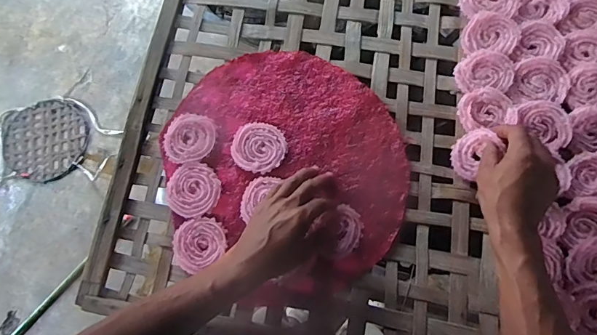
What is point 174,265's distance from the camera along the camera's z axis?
0.555m

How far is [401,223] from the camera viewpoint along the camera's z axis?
52.5cm

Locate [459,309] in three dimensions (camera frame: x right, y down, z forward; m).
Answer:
(0.197, 0.174, 0.496)

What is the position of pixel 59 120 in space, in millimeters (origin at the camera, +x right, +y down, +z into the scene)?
(-990, -193, 1714)

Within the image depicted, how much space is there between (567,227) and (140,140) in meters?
0.583

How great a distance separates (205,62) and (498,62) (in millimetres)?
423

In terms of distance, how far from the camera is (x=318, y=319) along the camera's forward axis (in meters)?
0.520

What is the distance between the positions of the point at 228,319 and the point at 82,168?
1384mm

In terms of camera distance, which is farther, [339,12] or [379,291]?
[339,12]

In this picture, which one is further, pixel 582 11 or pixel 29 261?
pixel 29 261

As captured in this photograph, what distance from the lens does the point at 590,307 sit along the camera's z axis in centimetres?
47.0

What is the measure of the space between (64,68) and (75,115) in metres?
0.224

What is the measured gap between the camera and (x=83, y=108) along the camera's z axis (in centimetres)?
170.7

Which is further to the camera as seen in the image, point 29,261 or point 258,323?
point 29,261

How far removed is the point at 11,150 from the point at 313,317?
1770 millimetres

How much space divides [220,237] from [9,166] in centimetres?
164.0

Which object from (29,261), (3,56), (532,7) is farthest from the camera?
(3,56)

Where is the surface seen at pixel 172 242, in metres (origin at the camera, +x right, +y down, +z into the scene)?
(-0.169, 0.101, 0.554)

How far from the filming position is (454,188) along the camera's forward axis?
53.6 centimetres

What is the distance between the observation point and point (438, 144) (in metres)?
0.553

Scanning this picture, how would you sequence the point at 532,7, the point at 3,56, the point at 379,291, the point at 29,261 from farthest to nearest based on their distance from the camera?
the point at 3,56
the point at 29,261
the point at 532,7
the point at 379,291

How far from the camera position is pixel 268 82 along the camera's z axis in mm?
600

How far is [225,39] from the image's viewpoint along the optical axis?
0.629 m
